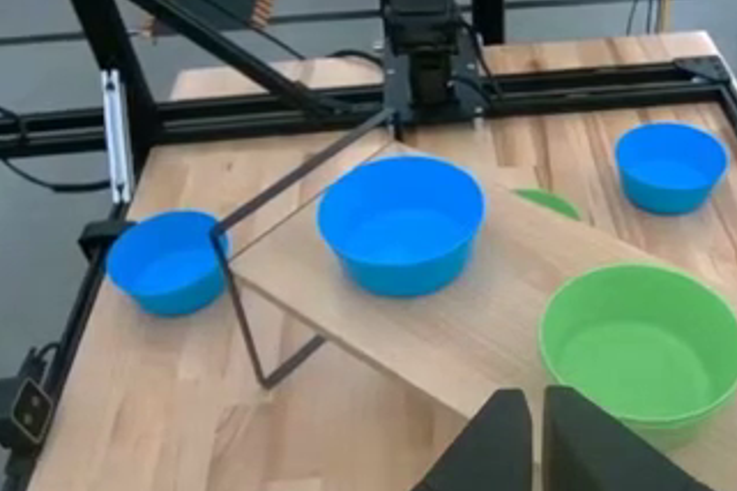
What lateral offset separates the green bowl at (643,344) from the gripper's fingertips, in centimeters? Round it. right by 10 cm
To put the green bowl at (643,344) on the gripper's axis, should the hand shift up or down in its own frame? down
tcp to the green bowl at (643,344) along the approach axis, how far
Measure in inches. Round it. 13 in
